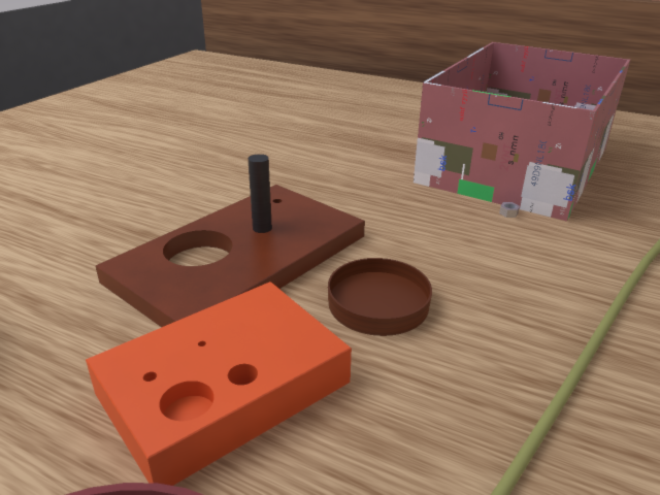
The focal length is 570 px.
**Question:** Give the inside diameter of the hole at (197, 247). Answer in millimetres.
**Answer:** approx. 45 mm

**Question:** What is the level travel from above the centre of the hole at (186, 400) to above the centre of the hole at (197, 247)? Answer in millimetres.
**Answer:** approx. 144 mm

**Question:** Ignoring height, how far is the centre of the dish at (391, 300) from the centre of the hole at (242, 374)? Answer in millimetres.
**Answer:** approx. 110 mm

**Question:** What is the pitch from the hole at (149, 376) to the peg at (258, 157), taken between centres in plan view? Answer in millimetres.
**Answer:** approx. 157 mm

